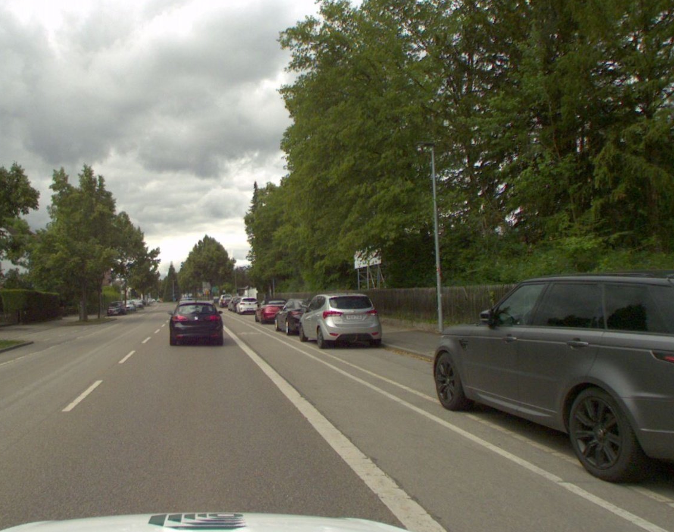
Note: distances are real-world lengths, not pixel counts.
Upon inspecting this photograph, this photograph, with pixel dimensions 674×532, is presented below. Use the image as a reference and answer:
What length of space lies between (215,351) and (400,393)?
298 inches

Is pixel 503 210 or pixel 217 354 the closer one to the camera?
pixel 217 354

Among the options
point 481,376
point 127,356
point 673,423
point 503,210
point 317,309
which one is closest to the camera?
point 673,423

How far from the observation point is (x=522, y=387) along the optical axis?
6.61m

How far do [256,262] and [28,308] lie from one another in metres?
27.0

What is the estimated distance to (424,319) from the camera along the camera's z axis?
21.9 metres

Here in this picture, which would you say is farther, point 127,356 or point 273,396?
point 127,356

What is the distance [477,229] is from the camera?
20.4 metres

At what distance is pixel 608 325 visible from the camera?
5.60 metres

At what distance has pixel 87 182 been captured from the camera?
122 ft

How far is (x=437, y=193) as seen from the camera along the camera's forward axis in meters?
19.5

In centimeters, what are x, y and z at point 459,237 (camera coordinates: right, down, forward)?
(364, -86, 2009)

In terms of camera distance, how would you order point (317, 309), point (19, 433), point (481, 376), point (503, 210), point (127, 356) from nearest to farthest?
point (19, 433), point (481, 376), point (127, 356), point (317, 309), point (503, 210)

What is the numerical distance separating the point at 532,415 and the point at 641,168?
13545 millimetres

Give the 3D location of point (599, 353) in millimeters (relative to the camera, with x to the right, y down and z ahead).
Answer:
(2062, 726, 5448)

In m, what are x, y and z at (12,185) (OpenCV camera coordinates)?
(-11.52, -2.90, 18.66)

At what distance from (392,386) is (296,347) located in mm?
7667

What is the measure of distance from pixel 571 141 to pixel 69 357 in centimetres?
1578

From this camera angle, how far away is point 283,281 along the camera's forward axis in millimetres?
55438

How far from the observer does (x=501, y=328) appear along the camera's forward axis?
6986 millimetres

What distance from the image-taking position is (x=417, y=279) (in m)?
23.9

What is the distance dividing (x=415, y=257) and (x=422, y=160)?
3.78 meters

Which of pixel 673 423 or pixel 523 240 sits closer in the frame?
pixel 673 423
